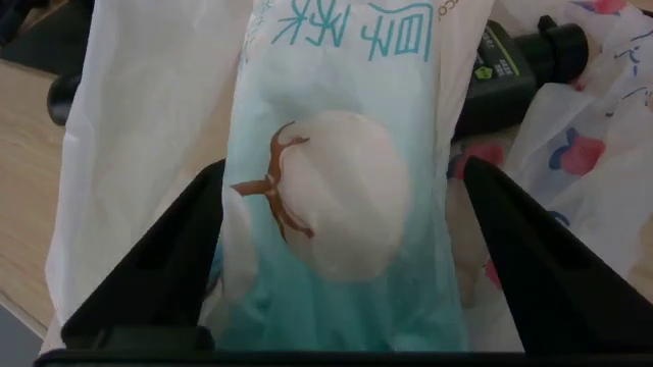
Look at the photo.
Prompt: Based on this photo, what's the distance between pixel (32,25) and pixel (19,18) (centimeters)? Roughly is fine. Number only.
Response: 8

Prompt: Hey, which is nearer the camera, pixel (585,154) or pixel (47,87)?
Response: pixel (585,154)

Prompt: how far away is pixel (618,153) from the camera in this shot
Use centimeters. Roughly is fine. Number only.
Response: 14

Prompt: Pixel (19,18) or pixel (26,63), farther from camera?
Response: pixel (19,18)

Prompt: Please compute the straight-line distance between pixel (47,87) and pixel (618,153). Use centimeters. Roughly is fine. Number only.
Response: 55

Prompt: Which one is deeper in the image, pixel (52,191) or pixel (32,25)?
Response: pixel (32,25)

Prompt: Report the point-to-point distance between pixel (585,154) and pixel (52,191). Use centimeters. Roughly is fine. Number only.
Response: 37

